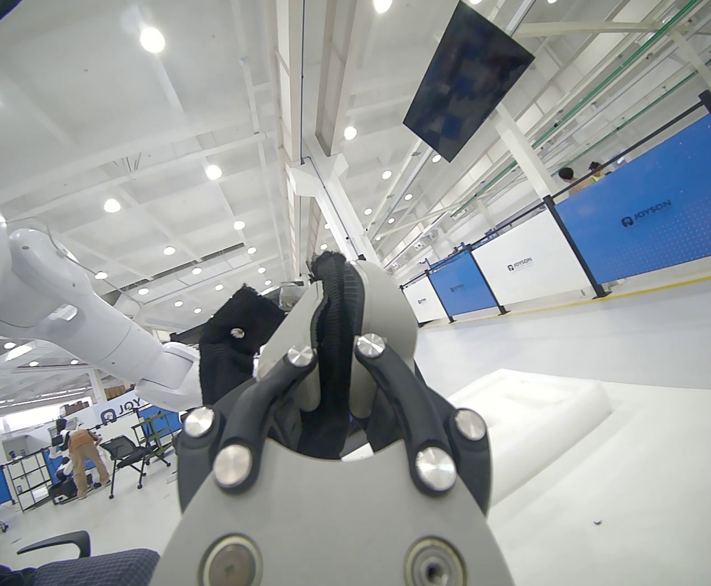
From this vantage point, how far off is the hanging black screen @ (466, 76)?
Looks like 94.1 in.

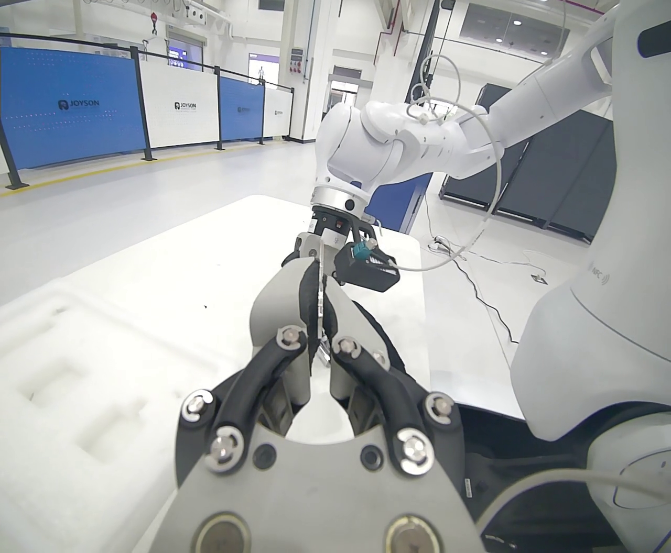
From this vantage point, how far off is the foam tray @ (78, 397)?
Looks like 8.7 in.

